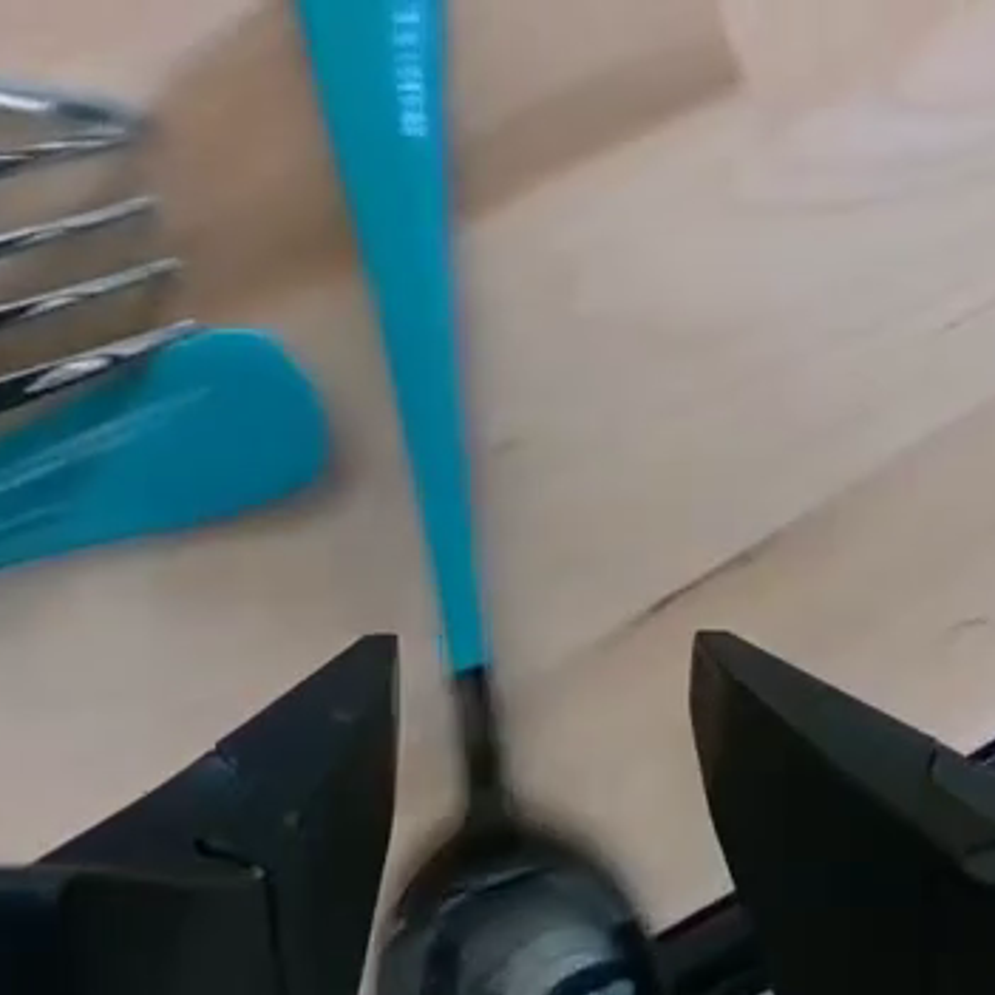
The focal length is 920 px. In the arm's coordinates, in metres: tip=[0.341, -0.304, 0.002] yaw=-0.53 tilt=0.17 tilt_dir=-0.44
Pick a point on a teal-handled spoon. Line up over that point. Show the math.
Teal-handled spoon: at (406, 338)
Spot straight below the gripper: (534, 638)
Offset right in the picture ≈ -0.016 m
Offset up in the picture ≈ 0.039 m
Picture right, in the arm's axes = (cos(yaw), sin(yaw)) = (cos(-0.53), sin(-0.53)) = (0.863, -0.506)
Picture up, in the arm's axes = (-sin(yaw), cos(yaw)) = (0.506, 0.863)
Move = offset right × picture right + offset up × picture up = -0.016 × (0.863, -0.506) + 0.039 × (0.506, 0.863) = (0.006, 0.042) m
Goal = tip + move = (0.341, -0.304) + (0.006, 0.042) = (0.347, -0.262) m
Length of the move = √(0.006² + 0.042²) = 0.042 m
Lined up before moving (within 0.02 m)? 0.042 ≥ 0.02, so no
